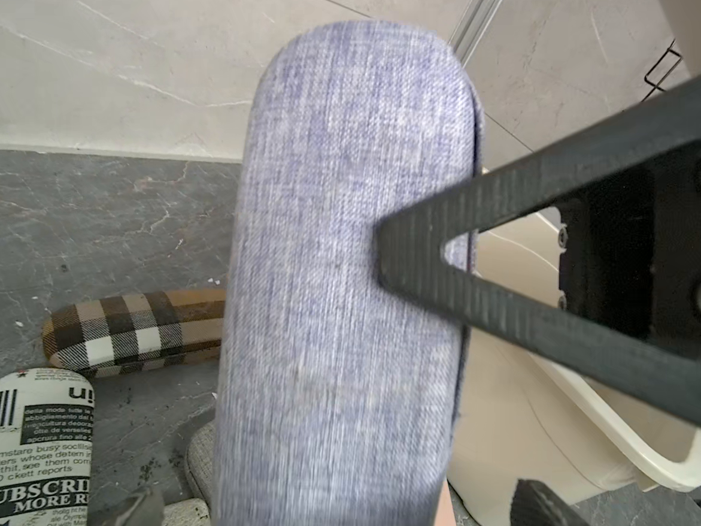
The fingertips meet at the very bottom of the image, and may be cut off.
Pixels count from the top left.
Q1. The plaid case at (x=123, y=334) closer than 5 inches to the fingertips?
A1. Nope.

